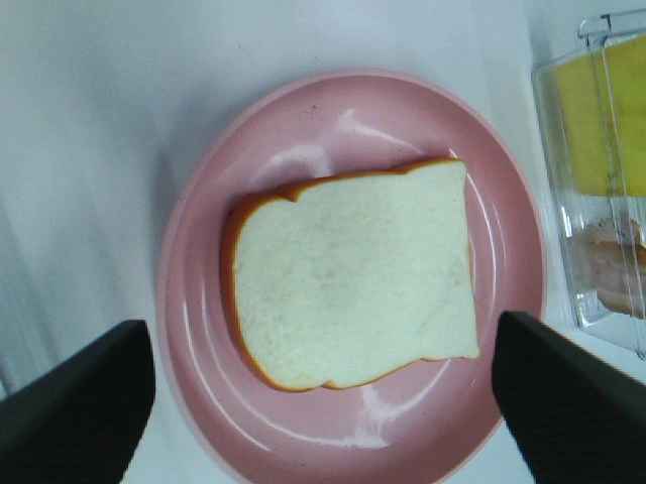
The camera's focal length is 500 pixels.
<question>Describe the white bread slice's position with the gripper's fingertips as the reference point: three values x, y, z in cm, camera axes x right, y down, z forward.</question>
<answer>(1.2, -0.8, 11.1)</answer>
